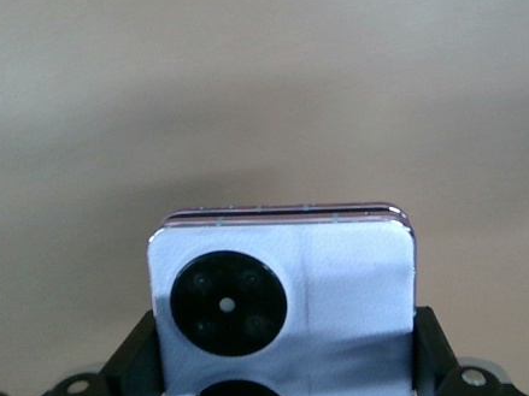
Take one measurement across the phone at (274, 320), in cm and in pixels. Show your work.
Actual span ≈ 7.3 cm
Edge pixels: (156, 320), (412, 320)
Span in pixels = 412 − 156 = 256 px
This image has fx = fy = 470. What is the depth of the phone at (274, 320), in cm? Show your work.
Distance from the camera = focal length × actual span / span in pixels = 470 × 7.3 / 256 = 13.4 cm
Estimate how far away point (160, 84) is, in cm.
29.3
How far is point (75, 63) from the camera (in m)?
0.288
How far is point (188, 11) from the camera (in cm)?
28.3
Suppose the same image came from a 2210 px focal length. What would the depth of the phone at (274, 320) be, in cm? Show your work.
Distance from the camera = focal length × actual span / span in pixels = 2210 × 7.3 / 256 = 63.0 cm
